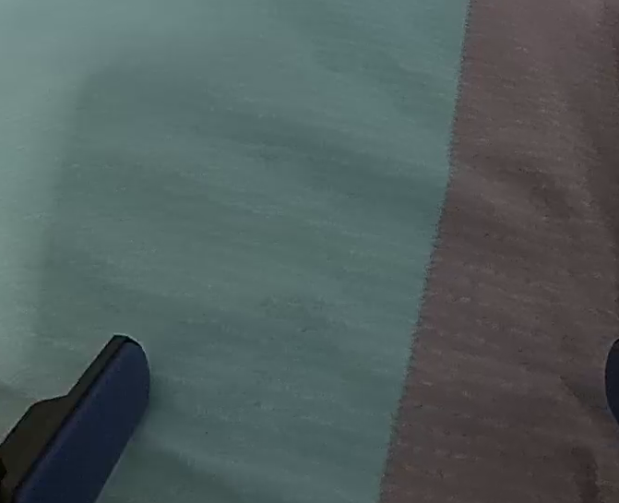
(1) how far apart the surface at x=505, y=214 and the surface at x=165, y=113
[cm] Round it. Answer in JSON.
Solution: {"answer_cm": 10}
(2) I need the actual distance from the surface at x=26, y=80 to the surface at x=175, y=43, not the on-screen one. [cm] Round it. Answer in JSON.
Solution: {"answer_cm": 5}
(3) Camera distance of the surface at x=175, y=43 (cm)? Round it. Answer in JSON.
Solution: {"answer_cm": 18}
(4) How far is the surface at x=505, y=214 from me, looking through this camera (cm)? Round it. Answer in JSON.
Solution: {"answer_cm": 15}
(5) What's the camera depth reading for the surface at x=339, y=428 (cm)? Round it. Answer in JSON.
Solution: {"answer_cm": 12}
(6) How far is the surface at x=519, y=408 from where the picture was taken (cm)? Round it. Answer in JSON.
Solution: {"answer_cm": 12}
